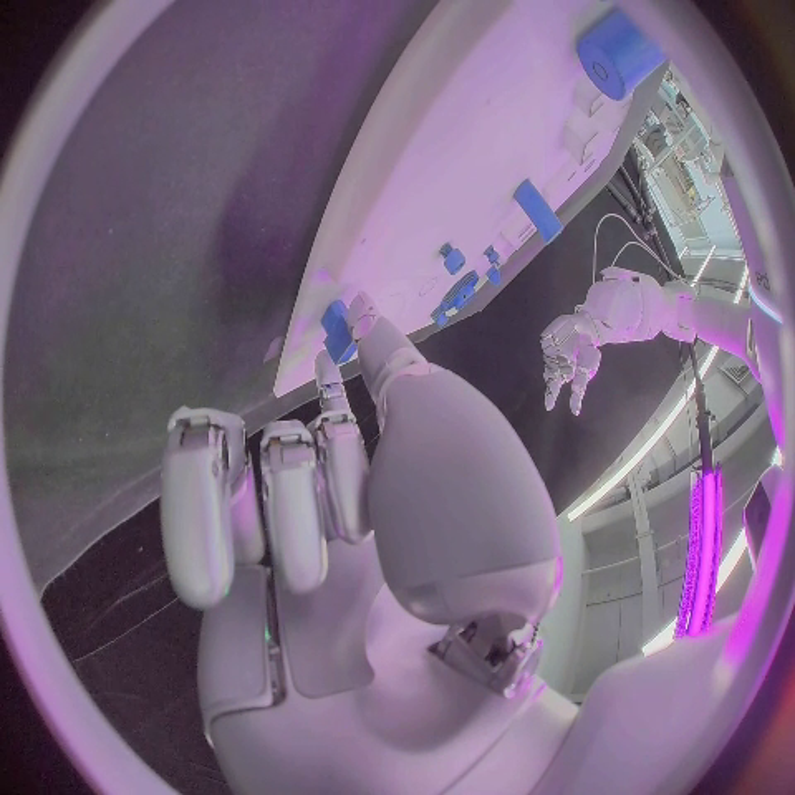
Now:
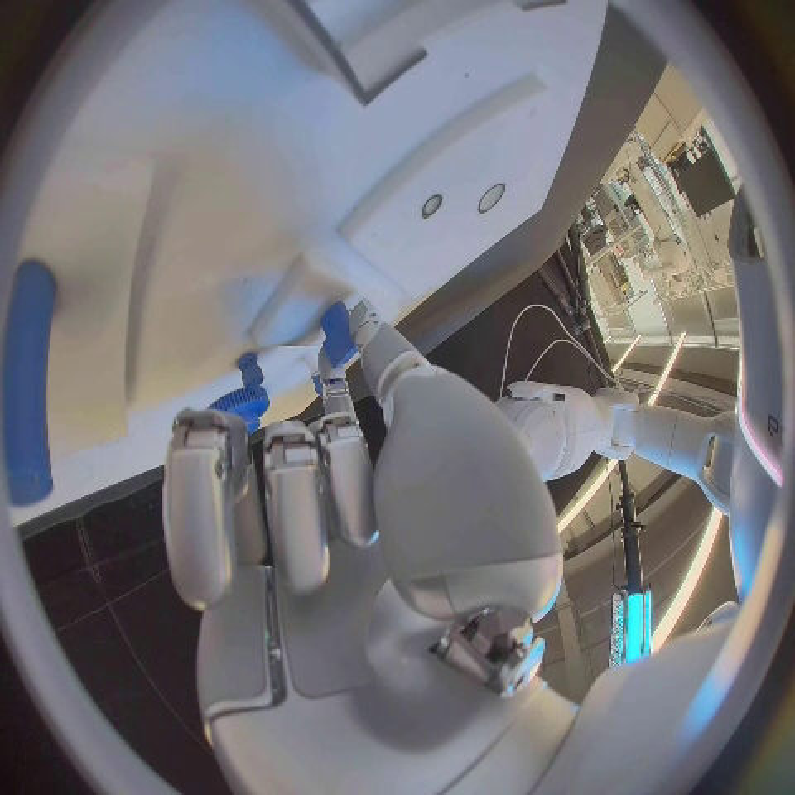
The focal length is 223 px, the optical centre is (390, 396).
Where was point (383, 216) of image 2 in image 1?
[558, 180]
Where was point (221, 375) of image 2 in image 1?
[478, 253]
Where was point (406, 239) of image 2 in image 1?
[559, 187]
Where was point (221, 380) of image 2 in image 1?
[475, 257]
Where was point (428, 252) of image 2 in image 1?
[561, 191]
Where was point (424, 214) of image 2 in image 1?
[567, 177]
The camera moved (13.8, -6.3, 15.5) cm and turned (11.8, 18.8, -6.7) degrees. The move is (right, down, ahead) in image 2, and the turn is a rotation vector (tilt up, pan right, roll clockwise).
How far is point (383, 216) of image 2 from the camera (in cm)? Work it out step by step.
Match in image 1: (558, 180)
Lens distortion: too large to triangulate
Estimated depth ≈ 8.8 cm
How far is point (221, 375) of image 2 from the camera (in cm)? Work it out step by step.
Match in image 1: (478, 253)
Lens distortion: too large to triangulate
Estimated depth ≈ 11.7 cm
